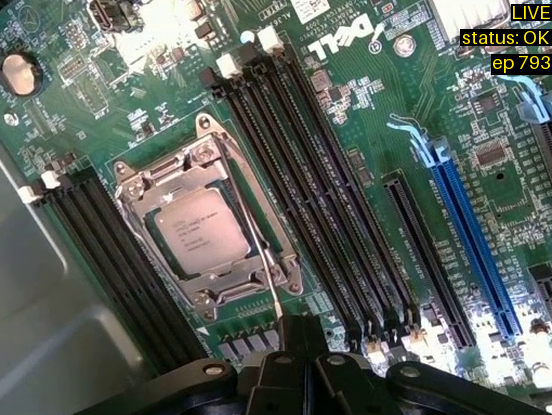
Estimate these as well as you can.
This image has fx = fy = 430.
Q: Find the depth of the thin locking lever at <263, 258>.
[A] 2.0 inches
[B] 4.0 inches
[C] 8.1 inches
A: [C]
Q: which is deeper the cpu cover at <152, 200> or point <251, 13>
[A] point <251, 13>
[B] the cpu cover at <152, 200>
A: [B]
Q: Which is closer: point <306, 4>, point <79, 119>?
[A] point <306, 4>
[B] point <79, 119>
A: [A]
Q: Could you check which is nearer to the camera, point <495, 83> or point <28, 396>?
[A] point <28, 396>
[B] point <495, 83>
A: [B]
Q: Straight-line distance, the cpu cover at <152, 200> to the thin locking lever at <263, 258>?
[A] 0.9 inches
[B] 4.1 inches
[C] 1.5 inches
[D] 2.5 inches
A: [D]
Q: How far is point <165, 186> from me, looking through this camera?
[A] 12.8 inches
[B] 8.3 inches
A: [B]
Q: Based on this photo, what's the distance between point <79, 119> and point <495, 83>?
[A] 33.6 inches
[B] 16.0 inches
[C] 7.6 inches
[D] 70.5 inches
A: [C]
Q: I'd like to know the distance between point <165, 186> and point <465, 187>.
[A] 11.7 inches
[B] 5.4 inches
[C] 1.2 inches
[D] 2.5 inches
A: [B]
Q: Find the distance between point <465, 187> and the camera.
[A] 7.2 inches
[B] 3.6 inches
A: [A]
